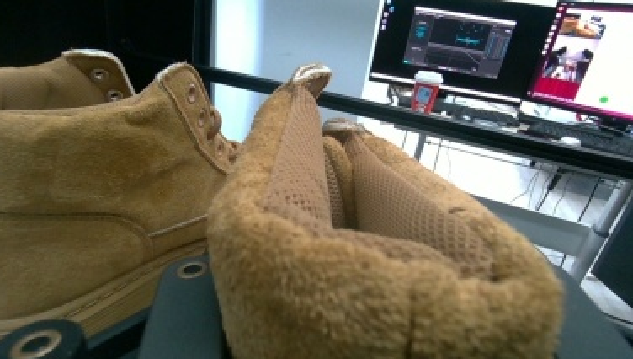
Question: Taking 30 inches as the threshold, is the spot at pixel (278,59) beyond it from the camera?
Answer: yes

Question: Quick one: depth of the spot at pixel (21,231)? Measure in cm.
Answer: The camera is separated from the spot at pixel (21,231) by 14.3 centimeters.

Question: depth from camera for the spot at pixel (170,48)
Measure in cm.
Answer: The spot at pixel (170,48) sits 128.7 centimeters from the camera.

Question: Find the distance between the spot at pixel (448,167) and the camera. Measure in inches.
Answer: Along the camera's viewing axis, the spot at pixel (448,167) is 67.8 inches out.

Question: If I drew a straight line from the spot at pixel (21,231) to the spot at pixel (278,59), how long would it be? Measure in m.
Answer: The direct distance between the spot at pixel (21,231) and the spot at pixel (278,59) works out to 1.554 meters.

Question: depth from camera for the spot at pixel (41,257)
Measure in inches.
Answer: The spot at pixel (41,257) lies at roughly 5.9 inches from the camera.

